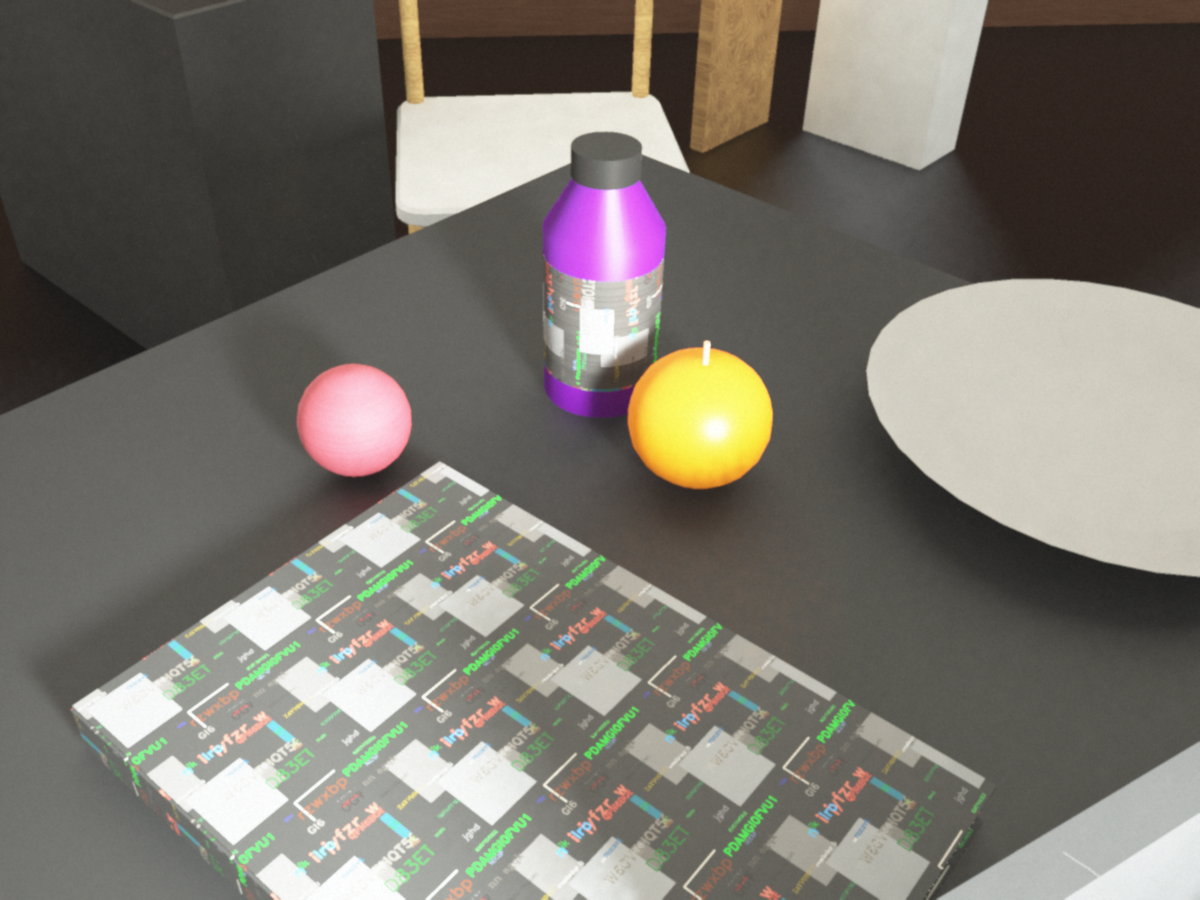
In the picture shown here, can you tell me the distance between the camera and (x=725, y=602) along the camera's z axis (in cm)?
44.8

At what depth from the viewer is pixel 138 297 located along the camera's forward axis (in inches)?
81.31

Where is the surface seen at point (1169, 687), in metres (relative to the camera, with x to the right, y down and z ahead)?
(0.206, 0.086, 0.420)

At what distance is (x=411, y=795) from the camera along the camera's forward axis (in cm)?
35.4

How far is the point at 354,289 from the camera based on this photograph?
625 mm

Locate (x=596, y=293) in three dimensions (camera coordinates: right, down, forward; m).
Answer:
(-0.002, -0.067, 0.498)

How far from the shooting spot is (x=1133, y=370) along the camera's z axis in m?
0.572

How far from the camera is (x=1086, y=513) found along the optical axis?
0.488 metres

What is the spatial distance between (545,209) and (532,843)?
0.447m

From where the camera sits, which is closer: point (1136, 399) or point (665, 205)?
point (1136, 399)

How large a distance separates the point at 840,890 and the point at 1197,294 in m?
2.427

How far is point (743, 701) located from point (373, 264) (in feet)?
1.198

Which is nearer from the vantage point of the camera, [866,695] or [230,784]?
[230,784]

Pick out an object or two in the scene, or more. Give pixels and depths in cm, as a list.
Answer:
- book [513, 733]: 37.3 cm

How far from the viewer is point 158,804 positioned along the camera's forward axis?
0.362 metres

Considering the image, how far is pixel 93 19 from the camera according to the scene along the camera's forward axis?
1703mm

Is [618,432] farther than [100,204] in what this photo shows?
No

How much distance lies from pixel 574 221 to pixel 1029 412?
0.233 meters
